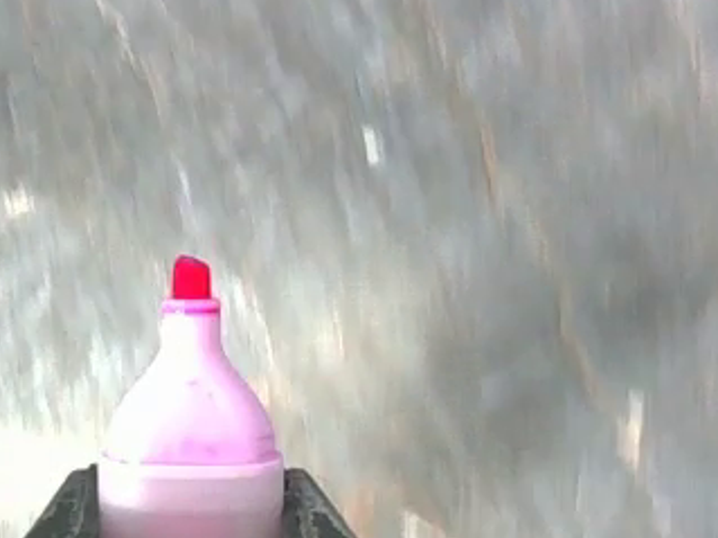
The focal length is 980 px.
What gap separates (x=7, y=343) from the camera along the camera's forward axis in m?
0.333

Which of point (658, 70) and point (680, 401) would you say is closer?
point (680, 401)

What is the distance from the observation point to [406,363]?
274 millimetres

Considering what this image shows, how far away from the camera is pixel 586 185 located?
26.6 cm

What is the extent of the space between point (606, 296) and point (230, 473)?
161mm

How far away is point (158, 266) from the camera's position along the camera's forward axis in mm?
314

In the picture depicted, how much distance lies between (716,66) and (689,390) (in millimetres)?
80

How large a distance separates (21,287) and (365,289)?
0.436 feet

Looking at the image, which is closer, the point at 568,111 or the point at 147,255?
the point at 568,111

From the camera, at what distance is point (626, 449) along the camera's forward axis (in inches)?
9.70

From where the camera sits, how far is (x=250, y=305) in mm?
297

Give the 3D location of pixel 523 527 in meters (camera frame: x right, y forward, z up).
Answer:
(0.041, 0.251, -0.066)

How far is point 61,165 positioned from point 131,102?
3.5 centimetres

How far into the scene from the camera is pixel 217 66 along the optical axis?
322 millimetres

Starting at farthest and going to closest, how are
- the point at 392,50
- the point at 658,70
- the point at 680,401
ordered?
the point at 392,50, the point at 658,70, the point at 680,401

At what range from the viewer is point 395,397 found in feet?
0.894

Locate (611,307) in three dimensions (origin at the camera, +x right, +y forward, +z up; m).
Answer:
(0.062, 0.256, -0.010)

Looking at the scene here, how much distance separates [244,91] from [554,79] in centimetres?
9.7

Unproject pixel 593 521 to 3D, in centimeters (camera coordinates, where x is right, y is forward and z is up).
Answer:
(5.7, 24.5, -6.2)

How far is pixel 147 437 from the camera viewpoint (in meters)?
0.117

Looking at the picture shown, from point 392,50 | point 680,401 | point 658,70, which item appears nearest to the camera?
point 680,401

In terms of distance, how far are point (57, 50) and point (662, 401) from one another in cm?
24.1

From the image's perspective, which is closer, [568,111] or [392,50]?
[568,111]
